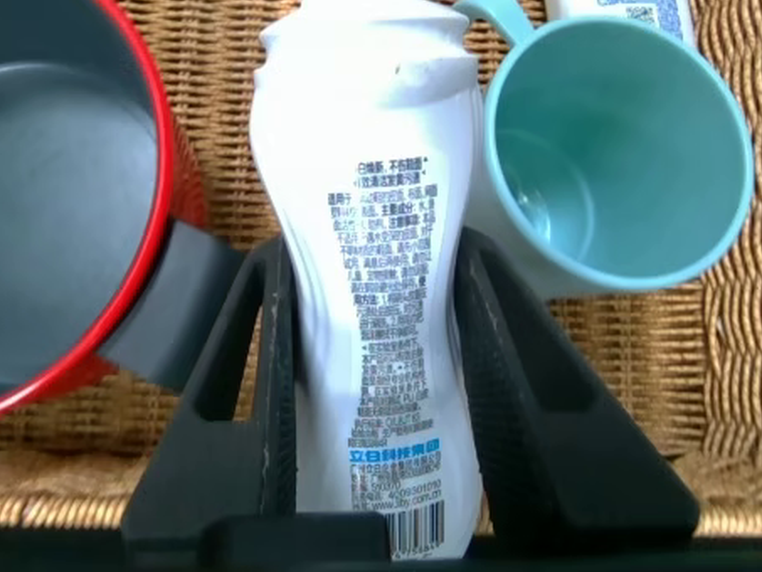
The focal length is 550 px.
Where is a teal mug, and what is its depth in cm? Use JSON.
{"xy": [621, 152], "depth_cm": 19.7}
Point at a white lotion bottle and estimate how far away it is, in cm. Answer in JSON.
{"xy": [377, 286], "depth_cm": 10.3}
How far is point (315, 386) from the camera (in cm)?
10.9
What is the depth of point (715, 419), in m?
0.227
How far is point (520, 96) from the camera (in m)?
0.192
